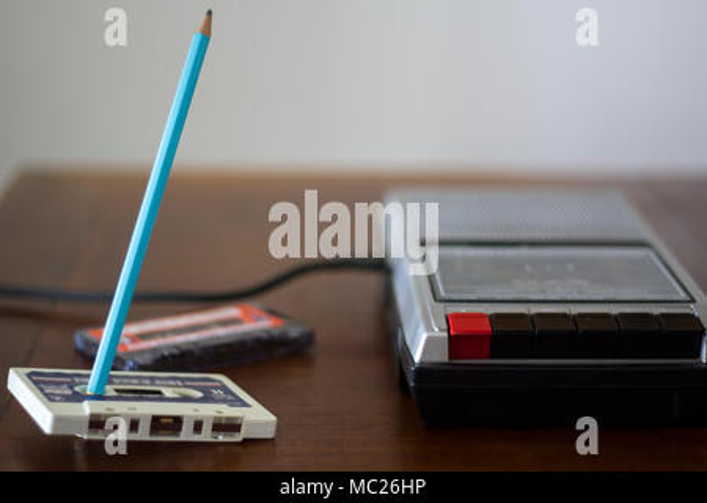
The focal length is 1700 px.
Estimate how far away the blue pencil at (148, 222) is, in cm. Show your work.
Opposite edges: (209, 9), (93, 394)
Physical size parallel to the image plane ≈ 17.2 cm
Size in pixels = sqrt((209 - 93)^2 + (394 - 9)^2) = 402 px
Distance = focal length * physical size / size in pixels = 1700 * 17.2 / 402 = 72.7 cm
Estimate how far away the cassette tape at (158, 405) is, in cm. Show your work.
Opposite edges: (16, 401), (268, 410)
Physical size parallel to the image plane ≈ 11.0 cm
Size in pixels = sqrt((268 - 16)^2 + (410 - 401)^2) = 252 px
Distance = focal length * physical size / size in pixels = 1700 * 11.0 / 252 = 74.2 cm
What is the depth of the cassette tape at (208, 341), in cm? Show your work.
Opposite edges: (87, 359), (303, 324)
Physical size parallel to the image plane ≈ 11.0 cm
Size in pixels = sqrt((303 - 87)^2 + (359 - 324)^2) = 219 px
Distance = focal length * physical size / size in pixels = 1700 * 11.0 / 219 = 85.4 cm
